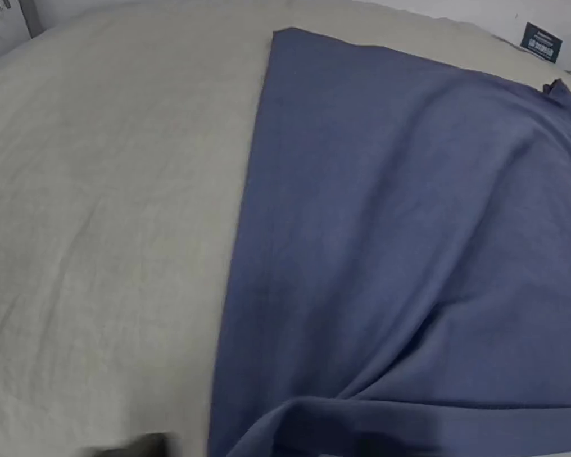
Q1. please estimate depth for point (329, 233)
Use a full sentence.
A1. The estimated depth of point (329, 233) from the camera is 18.9 cm.

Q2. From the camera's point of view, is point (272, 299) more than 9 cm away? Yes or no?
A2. Yes

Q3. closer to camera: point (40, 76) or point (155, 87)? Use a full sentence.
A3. In the depth comparison of point (40, 76) and point (155, 87), the closer one is point (155, 87).

